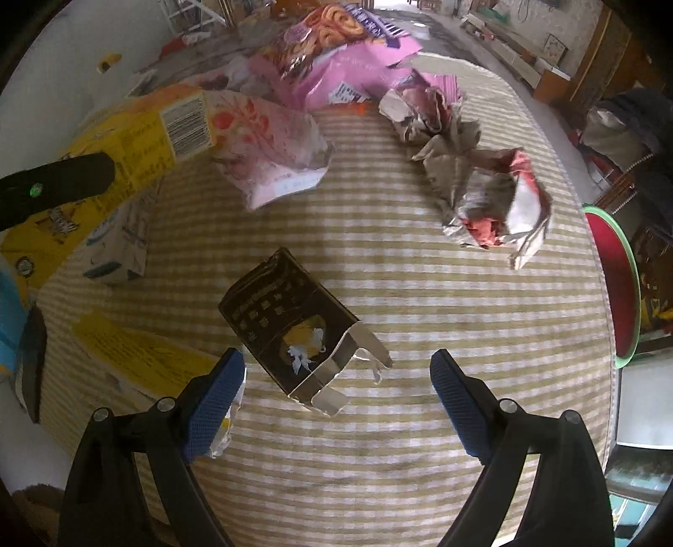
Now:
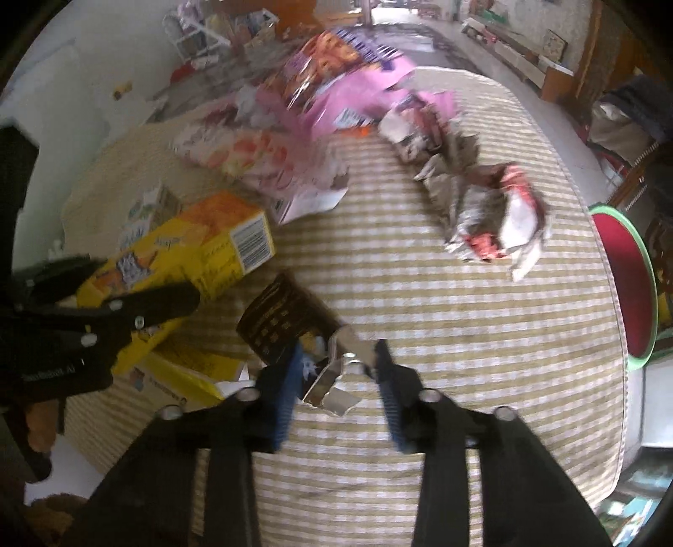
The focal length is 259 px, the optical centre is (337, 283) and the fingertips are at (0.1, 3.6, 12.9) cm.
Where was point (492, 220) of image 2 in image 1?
[497, 204]
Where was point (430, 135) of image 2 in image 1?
[430, 116]
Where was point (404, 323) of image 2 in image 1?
[396, 307]
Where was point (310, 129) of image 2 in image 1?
[303, 100]
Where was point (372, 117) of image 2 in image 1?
[369, 95]
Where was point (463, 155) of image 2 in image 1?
[463, 139]
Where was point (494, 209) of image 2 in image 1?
[499, 193]
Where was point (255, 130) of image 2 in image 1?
[246, 96]
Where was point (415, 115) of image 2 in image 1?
[416, 95]
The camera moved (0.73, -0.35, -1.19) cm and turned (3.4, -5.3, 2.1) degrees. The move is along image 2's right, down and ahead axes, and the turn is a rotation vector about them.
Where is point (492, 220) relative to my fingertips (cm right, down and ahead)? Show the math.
Same point in image 1: (497, 204)
Lens distortion: too large to triangulate
Depth by eye: about 11.5 cm
Right of the camera: about 8.1 cm
Down from the camera: about -3.3 cm
From the fingertips = (right, down, depth) - fingertips = (8.1, -3.3, 11.5) - (0.1, 3.6, 12.9) = (8.0, -6.9, -1.4) cm
Between the fingers? no
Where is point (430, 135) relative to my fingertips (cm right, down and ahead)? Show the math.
Same point in image 1: (430, 116)
Lens distortion: too large to triangulate
Depth by eye: about 14.5 cm
Right of the camera: about 6.2 cm
Down from the camera: about -10.0 cm
From the fingertips = (right, down, depth) - fingertips = (6.2, -10.0, 14.5) - (0.1, 3.6, 12.9) = (6.1, -13.6, 1.6) cm
Between the fingers? no
